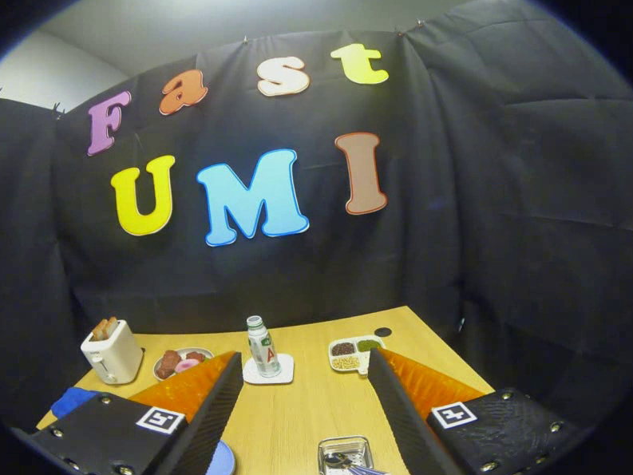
Query: At which pixel can you see a white toaster, and how far away, in centimeters?
Result: (x=112, y=352), 48.6 centimeters
Query: Could you estimate how far point (x=358, y=338) is from the camera in centimeters?
Result: 70.3 centimeters
Query: How far does the small bottle near (x=263, y=348) sit from point (x=263, y=429) in centimeters?
Result: 22.9 centimeters
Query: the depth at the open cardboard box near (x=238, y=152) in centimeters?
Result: I can't answer that: there isn't an open cardboard box in the photo.
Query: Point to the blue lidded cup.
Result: There isn't a blue lidded cup in this view.
Query: Give a pixel on a wooden table, and its distance along the optical axis in centimeters.
Result: (x=300, y=425), 39.1 centimeters
Query: Does this frame include the divided snack tray?
Result: yes
Query: Measure the straight-line distance from point (x=132, y=338) to point (x=346, y=170). Measure in centimeters.
Result: 96.0 centimeters
